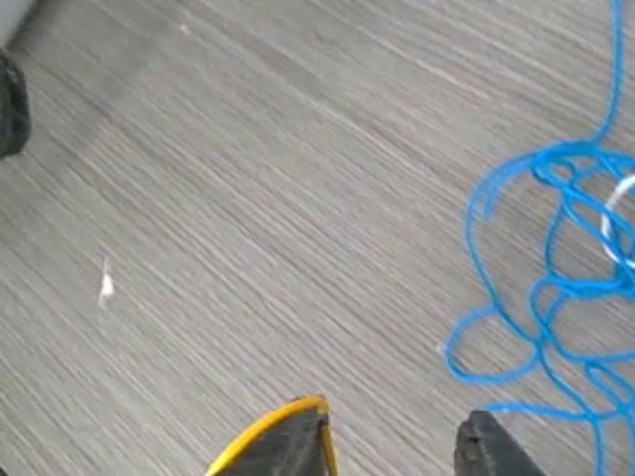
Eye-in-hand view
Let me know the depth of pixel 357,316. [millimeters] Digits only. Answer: 336
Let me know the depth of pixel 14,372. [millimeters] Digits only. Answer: 417
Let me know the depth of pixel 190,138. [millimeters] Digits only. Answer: 400
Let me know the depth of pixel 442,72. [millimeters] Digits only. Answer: 346
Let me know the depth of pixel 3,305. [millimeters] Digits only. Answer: 431
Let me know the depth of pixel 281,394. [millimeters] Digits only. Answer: 344
